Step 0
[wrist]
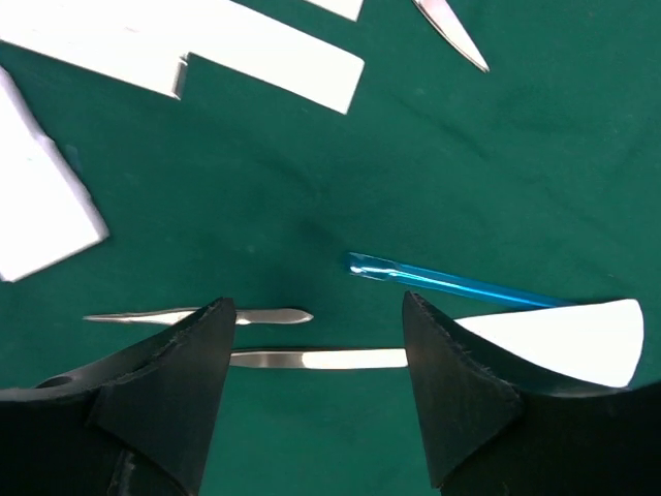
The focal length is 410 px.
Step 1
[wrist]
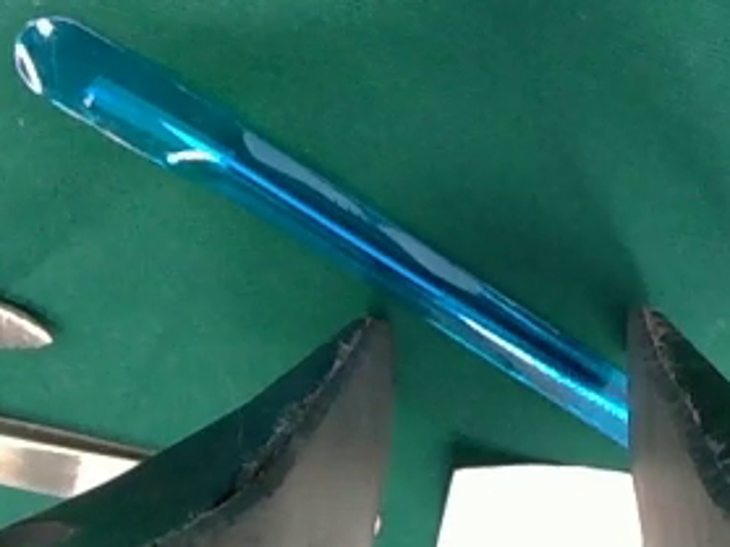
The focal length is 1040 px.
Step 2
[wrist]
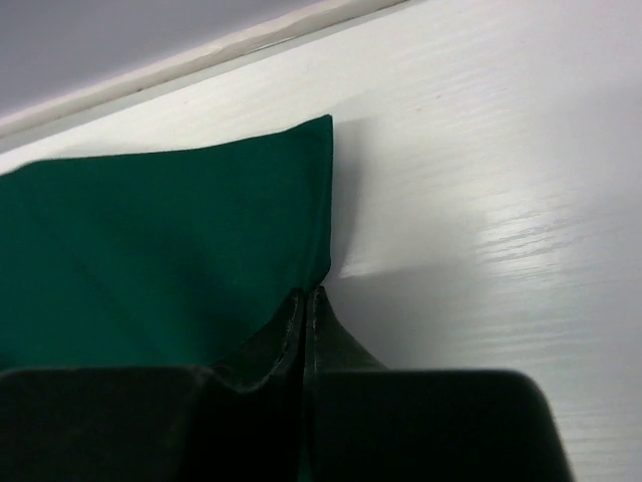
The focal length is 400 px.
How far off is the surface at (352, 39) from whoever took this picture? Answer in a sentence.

The distance between the lens and the surface at (352, 39) is 157 millimeters.

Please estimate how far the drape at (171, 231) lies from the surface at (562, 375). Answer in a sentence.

The drape at (171, 231) and the surface at (562, 375) sit about 163 millimeters from each other.

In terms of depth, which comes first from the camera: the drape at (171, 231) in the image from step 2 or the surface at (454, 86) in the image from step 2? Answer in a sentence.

Of the drape at (171, 231) in the image from step 2 and the surface at (454, 86) in the image from step 2, the one in front from the camera's view is the surface at (454, 86) in the image from step 2.

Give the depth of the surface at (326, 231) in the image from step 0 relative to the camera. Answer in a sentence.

Relative to the camera, the surface at (326, 231) in the image from step 0 sits at a depth of 189 millimeters.

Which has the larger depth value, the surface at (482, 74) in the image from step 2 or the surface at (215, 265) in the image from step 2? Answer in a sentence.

From the camera's viewpoint, the farther of the surface at (482, 74) in the image from step 2 and the surface at (215, 265) in the image from step 2 is the surface at (215, 265) in the image from step 2.

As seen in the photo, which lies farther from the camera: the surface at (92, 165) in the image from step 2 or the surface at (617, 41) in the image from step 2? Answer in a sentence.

Out of the surface at (92, 165) in the image from step 2 and the surface at (617, 41) in the image from step 2, the one further from the camera is the surface at (92, 165) in the image from step 2.

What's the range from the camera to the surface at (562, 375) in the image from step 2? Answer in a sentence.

The surface at (562, 375) in the image from step 2 lies at roughly 132 millimeters from the camera.

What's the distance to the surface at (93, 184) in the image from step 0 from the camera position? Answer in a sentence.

Looking through the camera, the surface at (93, 184) in the image from step 0 is about 169 millimeters away.

